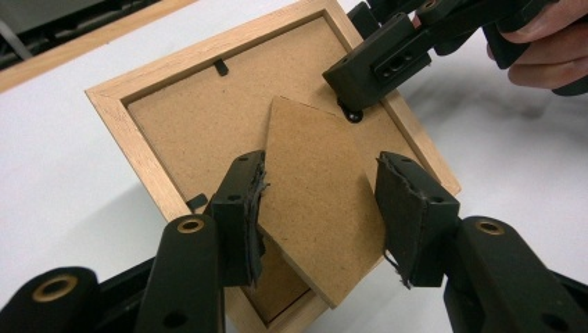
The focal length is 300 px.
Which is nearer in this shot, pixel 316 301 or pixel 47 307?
pixel 47 307

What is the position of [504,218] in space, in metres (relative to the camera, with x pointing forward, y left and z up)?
(0.160, -0.112, -0.028)

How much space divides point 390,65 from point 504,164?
0.111 meters

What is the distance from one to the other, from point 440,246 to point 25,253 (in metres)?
0.215

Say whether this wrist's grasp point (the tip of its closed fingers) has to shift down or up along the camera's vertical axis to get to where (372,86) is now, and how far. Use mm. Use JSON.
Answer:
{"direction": "up", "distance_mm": 42}

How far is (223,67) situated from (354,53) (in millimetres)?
55

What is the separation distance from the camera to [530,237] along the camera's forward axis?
15.2 centimetres

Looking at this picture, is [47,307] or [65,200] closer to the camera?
[47,307]

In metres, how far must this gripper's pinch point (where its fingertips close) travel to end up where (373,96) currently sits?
0.051

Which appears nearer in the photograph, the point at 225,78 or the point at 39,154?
the point at 225,78

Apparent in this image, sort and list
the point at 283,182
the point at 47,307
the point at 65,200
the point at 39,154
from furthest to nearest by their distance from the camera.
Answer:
the point at 39,154 > the point at 65,200 > the point at 283,182 > the point at 47,307

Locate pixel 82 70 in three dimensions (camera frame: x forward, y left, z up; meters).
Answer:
(0.292, 0.207, 0.095)

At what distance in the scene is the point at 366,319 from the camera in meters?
0.135

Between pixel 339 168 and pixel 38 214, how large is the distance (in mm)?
199

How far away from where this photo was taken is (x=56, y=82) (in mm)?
282

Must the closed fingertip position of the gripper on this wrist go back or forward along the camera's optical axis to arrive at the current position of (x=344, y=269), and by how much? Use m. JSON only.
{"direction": "back", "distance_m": 0.042}

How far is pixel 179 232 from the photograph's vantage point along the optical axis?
0.065 meters

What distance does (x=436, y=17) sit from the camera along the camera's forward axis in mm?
113

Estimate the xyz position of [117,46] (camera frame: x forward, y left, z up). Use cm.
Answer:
(31.6, 18.7, 12.7)

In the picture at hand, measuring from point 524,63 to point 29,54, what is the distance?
1698 millimetres

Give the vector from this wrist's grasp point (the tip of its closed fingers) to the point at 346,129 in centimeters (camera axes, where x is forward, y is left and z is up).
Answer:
(0.6, -1.1, 2.2)

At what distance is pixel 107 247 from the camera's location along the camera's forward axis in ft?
0.552

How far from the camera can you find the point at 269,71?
0.430ft

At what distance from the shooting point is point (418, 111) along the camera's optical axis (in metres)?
0.217

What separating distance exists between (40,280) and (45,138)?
23.7 centimetres

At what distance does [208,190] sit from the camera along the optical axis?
10.8 cm

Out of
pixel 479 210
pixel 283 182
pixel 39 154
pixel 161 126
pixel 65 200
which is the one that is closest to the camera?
pixel 283 182
